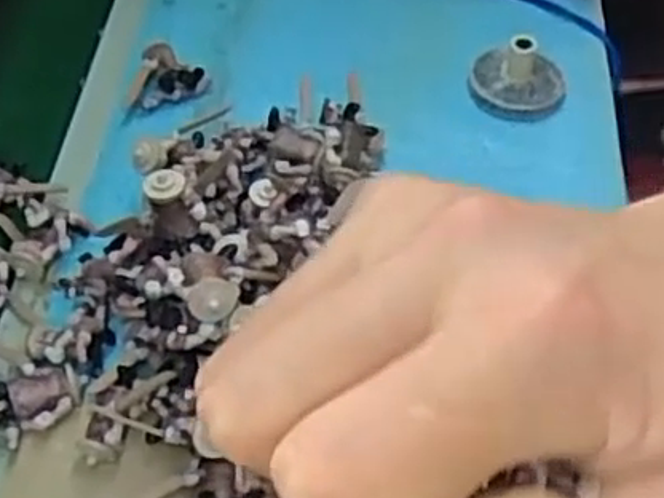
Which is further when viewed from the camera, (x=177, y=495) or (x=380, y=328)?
(x=177, y=495)

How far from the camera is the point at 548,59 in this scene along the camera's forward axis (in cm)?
87.2

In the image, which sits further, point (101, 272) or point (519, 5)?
point (519, 5)

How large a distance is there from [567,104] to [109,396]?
46.0 centimetres

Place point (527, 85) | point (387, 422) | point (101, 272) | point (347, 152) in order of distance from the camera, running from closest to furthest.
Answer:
1. point (387, 422)
2. point (101, 272)
3. point (347, 152)
4. point (527, 85)

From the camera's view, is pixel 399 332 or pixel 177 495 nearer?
pixel 399 332

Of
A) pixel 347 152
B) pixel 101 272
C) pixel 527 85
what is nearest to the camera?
pixel 101 272

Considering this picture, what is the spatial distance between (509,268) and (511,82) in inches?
28.94

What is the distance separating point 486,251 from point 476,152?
0.68 metres

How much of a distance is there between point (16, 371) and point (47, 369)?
21mm

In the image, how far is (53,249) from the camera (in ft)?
2.37

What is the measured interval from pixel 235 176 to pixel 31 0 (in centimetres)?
64.4

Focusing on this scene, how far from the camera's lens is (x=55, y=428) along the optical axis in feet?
2.11

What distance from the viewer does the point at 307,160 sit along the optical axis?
75.6 centimetres

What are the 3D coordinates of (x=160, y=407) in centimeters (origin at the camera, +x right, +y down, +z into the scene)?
(-10.5, 9.7, 61.4)

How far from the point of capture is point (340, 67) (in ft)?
2.94

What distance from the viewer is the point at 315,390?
0.495 ft

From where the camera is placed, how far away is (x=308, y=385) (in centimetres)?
15.1

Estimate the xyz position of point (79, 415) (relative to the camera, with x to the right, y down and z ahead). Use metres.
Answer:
(-0.163, 0.108, 0.647)

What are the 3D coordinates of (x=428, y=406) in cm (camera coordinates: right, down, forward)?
(1.3, 2.2, 14.0)

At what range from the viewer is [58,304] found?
0.70 metres

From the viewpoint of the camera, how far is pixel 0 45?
1.24 meters

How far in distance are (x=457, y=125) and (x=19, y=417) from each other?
0.42 metres
